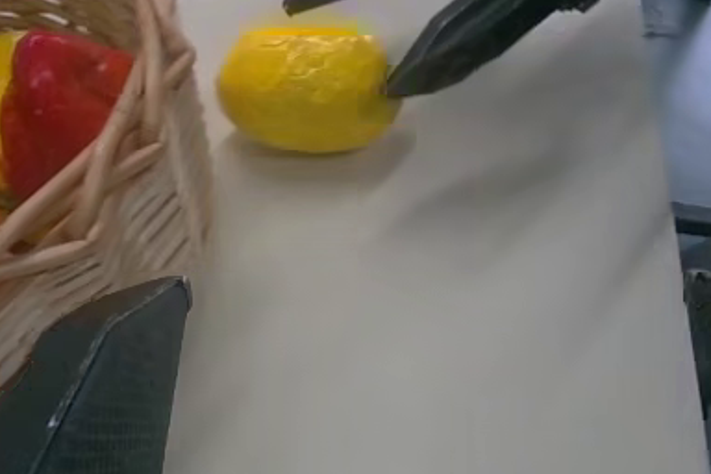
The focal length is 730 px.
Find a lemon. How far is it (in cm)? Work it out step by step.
Location: (302, 89)
Endpoints: (219, 89), (384, 89)
Apparent size = 384 - 219 = 165 px
Real size: about 6.4 cm
Depth = focal length * real size / apparent size = 730 * 6.4 / 165 = 28.3 cm
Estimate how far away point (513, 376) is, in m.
0.251
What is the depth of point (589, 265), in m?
0.281
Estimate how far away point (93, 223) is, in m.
0.161
